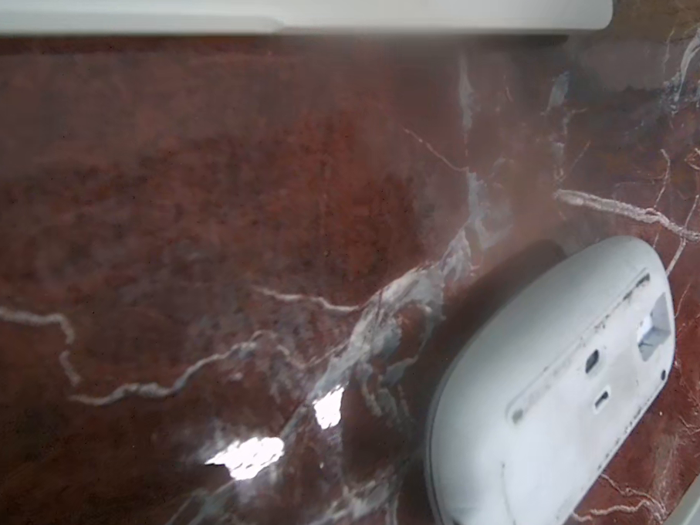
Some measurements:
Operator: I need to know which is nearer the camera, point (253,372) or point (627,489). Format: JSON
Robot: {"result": "point (253,372)"}
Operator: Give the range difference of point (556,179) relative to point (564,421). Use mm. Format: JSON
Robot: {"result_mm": 41}
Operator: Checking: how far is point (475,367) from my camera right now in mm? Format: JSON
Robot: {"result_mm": 117}
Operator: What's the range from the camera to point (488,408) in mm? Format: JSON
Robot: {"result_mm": 112}
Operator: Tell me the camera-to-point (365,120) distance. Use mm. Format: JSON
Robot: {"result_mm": 127}
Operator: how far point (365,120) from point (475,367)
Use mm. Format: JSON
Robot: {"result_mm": 62}
